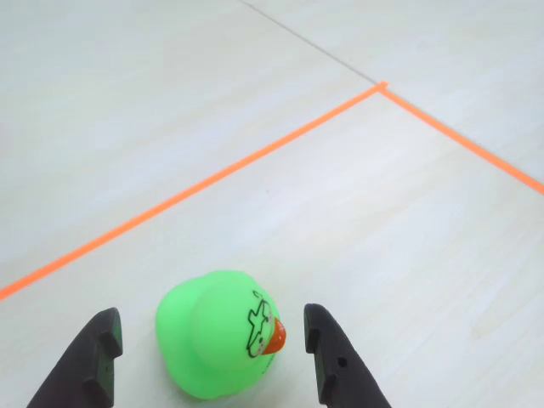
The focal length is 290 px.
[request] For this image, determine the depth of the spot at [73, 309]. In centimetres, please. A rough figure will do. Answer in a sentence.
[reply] In this image, the depth of the spot at [73, 309] is roughly 19 centimetres.
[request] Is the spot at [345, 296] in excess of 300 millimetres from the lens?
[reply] No
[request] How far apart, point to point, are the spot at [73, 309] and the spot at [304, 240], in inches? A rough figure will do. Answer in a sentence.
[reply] The distance from the spot at [73, 309] to the spot at [304, 240] is 6 inches.
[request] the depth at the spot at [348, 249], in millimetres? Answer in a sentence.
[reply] From the lens, the spot at [348, 249] is about 204 millimetres away.
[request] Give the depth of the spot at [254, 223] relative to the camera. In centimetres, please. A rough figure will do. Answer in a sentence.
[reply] The range from the camera to the spot at [254, 223] is 22 centimetres.
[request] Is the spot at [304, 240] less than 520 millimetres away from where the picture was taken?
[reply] Yes
